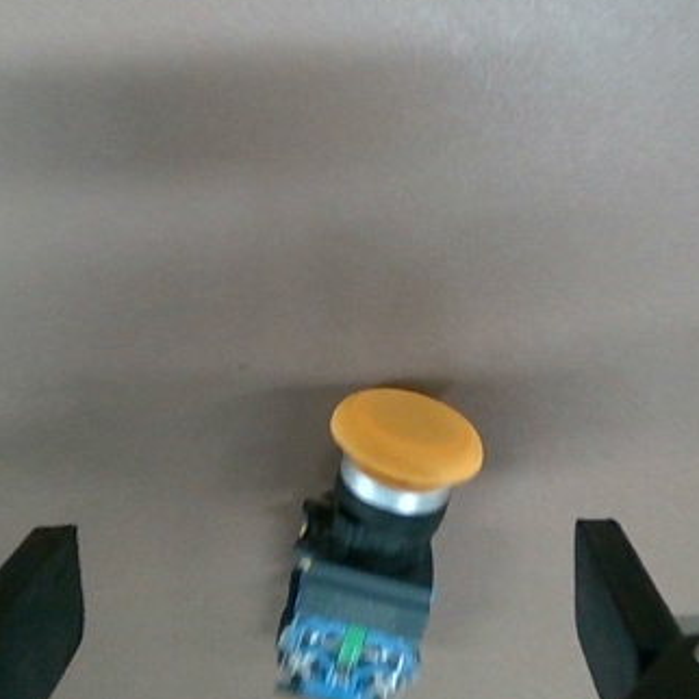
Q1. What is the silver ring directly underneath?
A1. It is under the round orange-yellow cap.

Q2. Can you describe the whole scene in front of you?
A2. I'm looking at a plain greyish-brown surface with soft shadows across it. A push button with a domed orange-yellow cap, a silver collar, a black body and a blue end with a green part sits near the bottom of the view. Two dark gripper fingers show at the lower left and right edges.

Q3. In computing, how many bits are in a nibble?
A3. Four bits

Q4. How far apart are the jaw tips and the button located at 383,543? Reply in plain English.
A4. approx 0.046 metres

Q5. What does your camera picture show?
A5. It shows an orange-yellow mushroom-style push button with a black and blue body on a plain grey-brown surface, between two dark gripper fingers.

